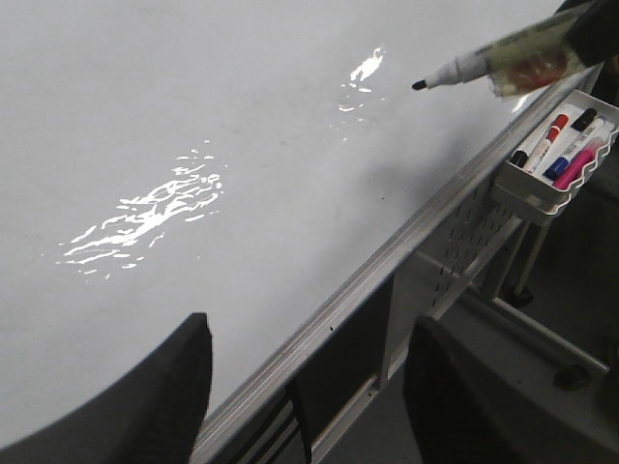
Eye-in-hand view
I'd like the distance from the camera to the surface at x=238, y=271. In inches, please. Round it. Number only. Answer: 11
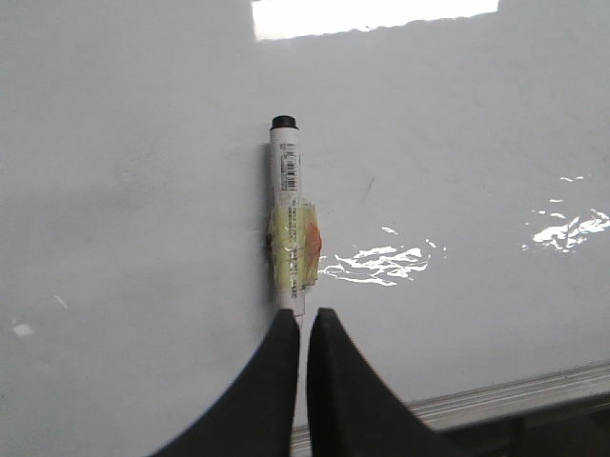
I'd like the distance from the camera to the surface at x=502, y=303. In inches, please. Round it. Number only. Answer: 12
